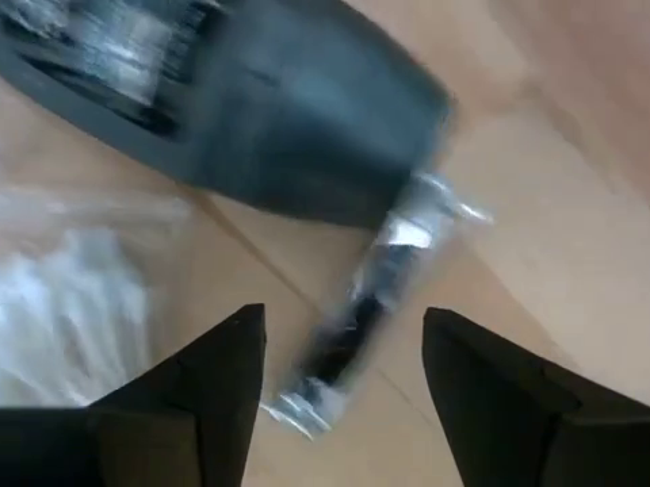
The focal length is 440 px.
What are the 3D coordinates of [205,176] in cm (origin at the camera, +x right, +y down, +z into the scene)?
(-2.3, -1.3, 8.3)

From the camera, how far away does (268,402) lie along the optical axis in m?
0.13

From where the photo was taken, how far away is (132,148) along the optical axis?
87 millimetres

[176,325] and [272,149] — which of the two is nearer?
[272,149]

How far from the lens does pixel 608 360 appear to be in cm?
13.2

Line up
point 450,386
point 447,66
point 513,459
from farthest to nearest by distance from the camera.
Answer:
point 447,66 > point 450,386 > point 513,459

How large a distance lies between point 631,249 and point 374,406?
86 millimetres

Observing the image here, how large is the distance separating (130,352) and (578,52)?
0.14 meters

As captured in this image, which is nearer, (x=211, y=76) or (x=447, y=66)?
(x=211, y=76)

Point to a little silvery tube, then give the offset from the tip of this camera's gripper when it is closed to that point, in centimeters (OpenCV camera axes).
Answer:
(366,314), offset (0.6, 0.1, 1.6)

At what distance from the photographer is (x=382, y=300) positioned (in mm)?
125

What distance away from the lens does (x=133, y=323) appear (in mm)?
106

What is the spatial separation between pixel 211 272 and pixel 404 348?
0.194ft

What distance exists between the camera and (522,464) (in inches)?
2.62

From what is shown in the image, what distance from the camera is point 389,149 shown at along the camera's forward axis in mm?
80

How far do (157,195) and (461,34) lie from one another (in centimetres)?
9.0

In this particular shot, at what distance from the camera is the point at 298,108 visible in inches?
3.01

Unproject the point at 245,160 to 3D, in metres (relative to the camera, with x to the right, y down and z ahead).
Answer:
(-0.014, -0.015, 0.079)
